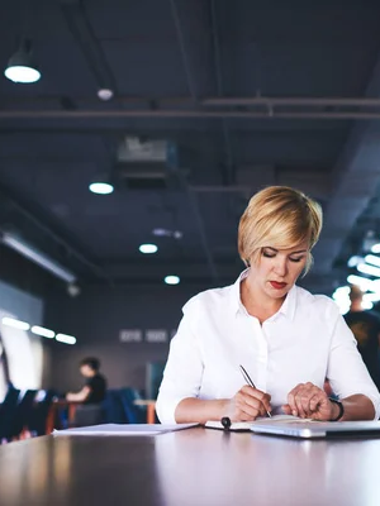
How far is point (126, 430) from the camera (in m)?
1.655
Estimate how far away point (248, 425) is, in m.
1.711
